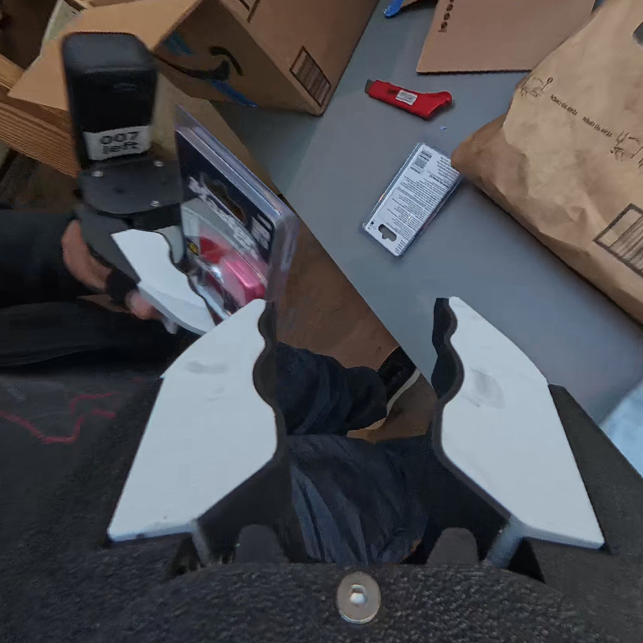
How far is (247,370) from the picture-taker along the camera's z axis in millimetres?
95

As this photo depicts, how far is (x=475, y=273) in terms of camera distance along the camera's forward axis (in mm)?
411

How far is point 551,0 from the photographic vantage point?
0.416m

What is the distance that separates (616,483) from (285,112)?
0.738m

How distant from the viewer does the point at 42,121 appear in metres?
1.215

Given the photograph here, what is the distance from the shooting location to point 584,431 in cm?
7.3

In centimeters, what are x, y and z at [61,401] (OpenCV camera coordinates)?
(-16.4, 5.2, 26.9)

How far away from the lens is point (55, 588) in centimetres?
5.7

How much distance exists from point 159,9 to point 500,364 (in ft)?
2.026

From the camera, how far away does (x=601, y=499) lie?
0.061 m

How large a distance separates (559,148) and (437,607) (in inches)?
14.83

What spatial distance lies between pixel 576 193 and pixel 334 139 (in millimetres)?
385

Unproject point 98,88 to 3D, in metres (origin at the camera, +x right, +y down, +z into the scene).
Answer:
(-0.118, -0.127, 0.226)

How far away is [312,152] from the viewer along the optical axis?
0.618 meters

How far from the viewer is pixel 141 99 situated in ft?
0.802

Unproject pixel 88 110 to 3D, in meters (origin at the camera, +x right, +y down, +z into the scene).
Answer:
(-0.129, -0.121, 0.238)

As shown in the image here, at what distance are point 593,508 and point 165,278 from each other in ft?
0.792
